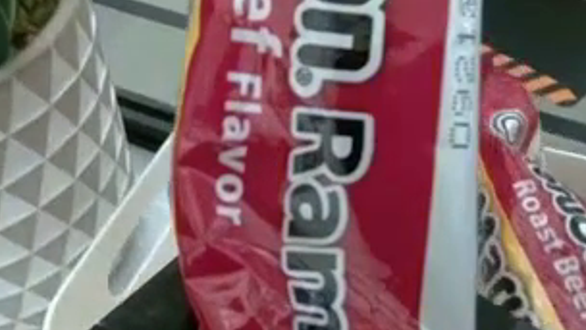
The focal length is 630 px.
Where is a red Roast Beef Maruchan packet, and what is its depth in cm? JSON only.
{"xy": [324, 159], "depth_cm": 6.6}
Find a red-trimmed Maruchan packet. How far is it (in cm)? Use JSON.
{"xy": [559, 273], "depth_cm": 14.7}
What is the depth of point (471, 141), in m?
0.067
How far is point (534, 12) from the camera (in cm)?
176.9
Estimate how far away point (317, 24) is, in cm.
6.6
